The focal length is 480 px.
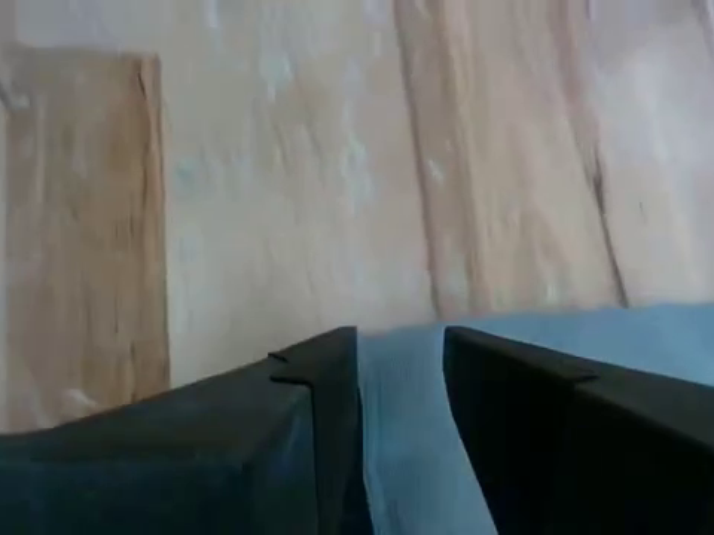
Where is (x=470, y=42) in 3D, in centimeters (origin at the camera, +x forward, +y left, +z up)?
(16.0, -3.8, 7.5)

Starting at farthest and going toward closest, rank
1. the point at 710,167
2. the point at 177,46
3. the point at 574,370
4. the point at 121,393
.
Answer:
1. the point at 710,167
2. the point at 177,46
3. the point at 121,393
4. the point at 574,370

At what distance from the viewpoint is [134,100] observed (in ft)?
0.405

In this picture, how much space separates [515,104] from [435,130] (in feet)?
0.109

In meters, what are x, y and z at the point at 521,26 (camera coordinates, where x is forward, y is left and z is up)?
(0.168, -0.058, 0.085)

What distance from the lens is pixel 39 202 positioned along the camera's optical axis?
4.41 inches

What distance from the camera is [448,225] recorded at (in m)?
0.143

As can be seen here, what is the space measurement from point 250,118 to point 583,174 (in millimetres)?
111

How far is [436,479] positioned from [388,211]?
7.2cm

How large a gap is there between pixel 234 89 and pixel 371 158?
42 mm

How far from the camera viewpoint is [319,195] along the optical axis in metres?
0.133

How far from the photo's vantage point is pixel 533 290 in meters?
0.147

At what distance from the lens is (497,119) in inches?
6.16

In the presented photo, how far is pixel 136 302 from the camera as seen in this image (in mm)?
114

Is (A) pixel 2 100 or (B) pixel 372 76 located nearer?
(A) pixel 2 100

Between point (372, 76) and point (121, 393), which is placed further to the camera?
point (372, 76)

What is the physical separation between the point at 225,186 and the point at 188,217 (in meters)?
0.013

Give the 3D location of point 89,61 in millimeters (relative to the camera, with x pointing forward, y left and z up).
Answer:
(122, 68, 52)

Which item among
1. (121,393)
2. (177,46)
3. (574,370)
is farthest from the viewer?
(177,46)

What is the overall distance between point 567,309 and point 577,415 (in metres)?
0.097

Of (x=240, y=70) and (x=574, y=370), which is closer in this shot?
(x=574, y=370)

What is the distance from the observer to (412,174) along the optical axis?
14.3cm

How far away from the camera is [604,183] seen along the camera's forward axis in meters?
0.165
